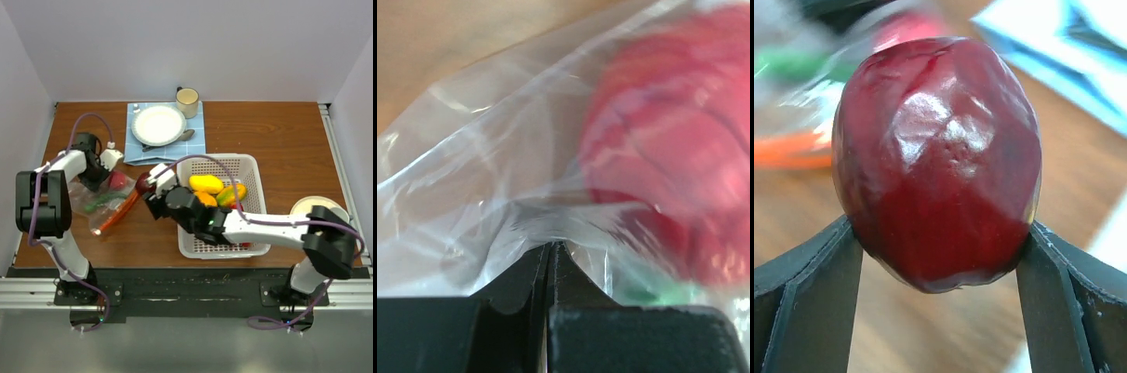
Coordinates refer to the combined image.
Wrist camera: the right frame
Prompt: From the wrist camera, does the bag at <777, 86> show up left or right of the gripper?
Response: left

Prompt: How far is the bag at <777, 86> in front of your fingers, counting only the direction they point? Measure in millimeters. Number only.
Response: 210

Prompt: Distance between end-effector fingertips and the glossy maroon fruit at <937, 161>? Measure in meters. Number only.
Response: 0.051

